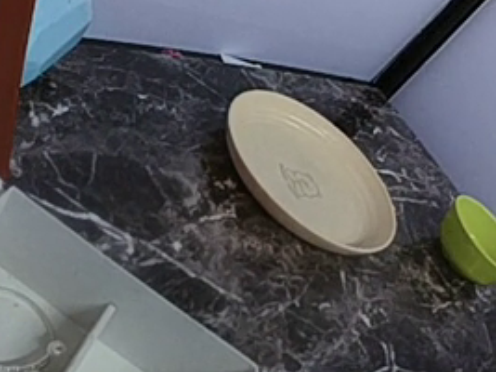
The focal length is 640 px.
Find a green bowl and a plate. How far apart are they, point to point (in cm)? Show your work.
Green bowl: at (482, 265), depth ≈ 67.0 cm
Plate: at (307, 173), depth ≈ 62.6 cm
Difference across the image ≈ 21.6 cm
Depth difference = 67.0 - 62.6 = 4.4 cm
Distance = √(difference across the image² + depth difference²) = √(21.6² + 4.4²) = 22.0 cm
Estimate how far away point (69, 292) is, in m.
0.341
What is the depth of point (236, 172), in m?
0.562
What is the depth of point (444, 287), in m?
0.666
